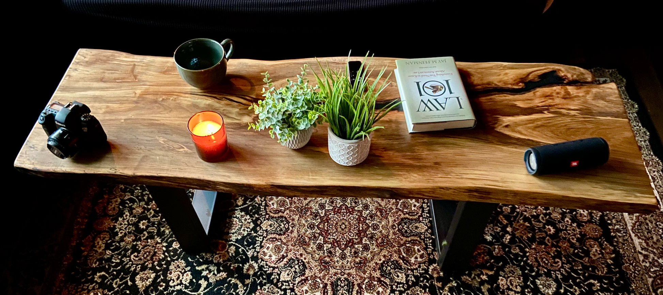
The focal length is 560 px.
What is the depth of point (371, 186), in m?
1.14
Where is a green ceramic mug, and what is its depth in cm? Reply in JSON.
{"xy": [203, 61], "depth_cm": 135.4}
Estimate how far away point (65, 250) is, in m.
1.57
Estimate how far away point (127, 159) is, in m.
1.20
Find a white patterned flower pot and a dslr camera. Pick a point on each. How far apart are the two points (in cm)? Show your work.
White patterned flower pot: at (348, 149), depth ≈ 112.2 cm
Dslr camera: at (70, 128), depth ≈ 115.5 cm
Offset in the image plane ≈ 56.9 cm
Depth offset = 115.5 - 112.2 = 3.3 cm
Total distance = √(offset in the image plane² + depth offset²) = √(56.9² + 3.3²) = 57.0 cm
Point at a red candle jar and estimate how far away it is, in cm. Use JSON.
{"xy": [209, 135], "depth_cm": 112.9}
